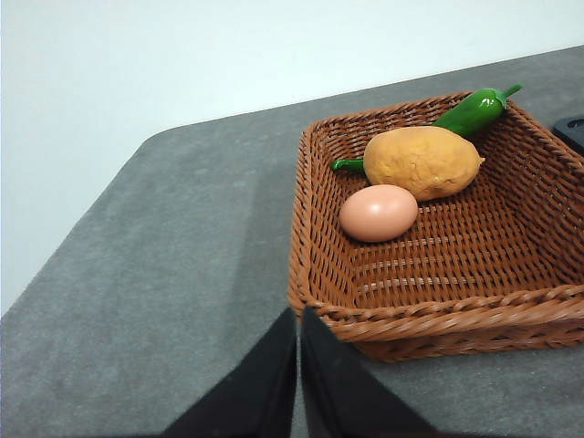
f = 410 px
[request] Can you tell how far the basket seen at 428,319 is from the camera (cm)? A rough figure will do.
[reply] 19
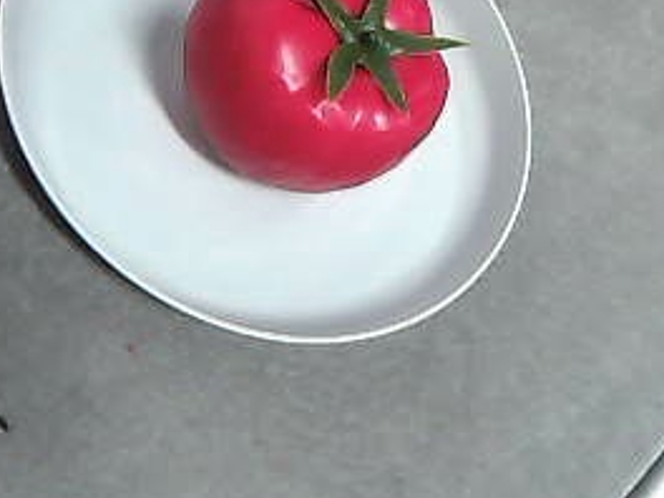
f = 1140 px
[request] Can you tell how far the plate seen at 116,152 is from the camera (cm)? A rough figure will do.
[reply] 36
